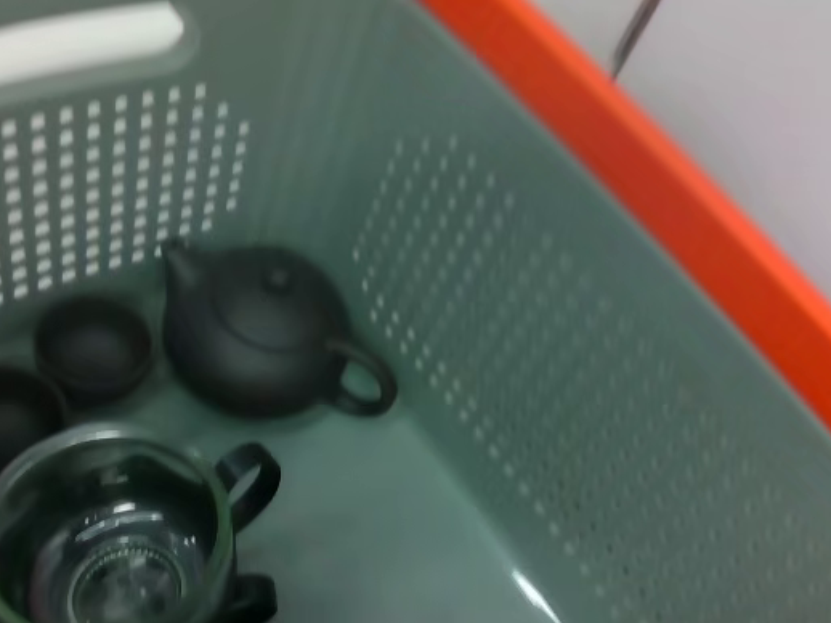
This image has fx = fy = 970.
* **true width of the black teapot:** 77 mm
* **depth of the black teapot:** 389 mm
